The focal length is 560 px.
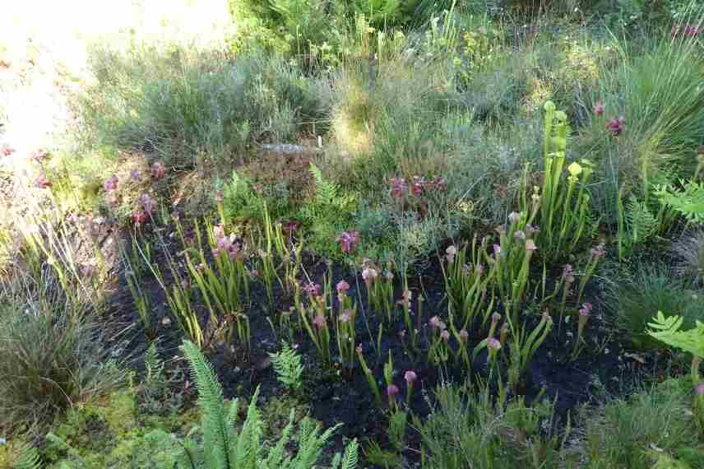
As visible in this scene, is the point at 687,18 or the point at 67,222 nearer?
the point at 67,222

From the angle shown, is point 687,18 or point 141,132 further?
point 687,18

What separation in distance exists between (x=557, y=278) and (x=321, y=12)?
3.99m

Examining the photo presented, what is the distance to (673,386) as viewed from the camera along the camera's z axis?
207cm

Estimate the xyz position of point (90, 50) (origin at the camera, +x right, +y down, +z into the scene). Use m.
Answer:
(-2.44, -1.71, 5.16)

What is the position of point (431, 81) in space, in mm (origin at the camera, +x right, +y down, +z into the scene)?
(615, -1188, 4301)

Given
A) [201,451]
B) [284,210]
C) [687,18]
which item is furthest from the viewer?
[687,18]

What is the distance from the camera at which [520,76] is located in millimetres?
4340

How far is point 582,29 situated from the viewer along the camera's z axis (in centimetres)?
505

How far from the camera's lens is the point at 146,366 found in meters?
2.47

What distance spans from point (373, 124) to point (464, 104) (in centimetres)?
84

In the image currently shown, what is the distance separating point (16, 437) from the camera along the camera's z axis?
7.16 ft

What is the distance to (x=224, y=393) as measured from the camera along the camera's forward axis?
2395 mm

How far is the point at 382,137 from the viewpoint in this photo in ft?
11.4

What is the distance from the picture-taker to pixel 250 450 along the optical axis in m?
1.56

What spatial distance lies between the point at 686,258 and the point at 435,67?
2.47m

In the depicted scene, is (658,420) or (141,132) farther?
(141,132)

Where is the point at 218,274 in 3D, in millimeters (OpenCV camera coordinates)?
(-717, 214, 2980)

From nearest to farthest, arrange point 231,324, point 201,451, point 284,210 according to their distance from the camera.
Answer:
point 201,451
point 231,324
point 284,210

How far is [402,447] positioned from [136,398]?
45.5 inches

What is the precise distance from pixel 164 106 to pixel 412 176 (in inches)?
75.8

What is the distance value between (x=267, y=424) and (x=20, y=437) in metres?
0.97

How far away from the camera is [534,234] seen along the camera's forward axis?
2674 millimetres
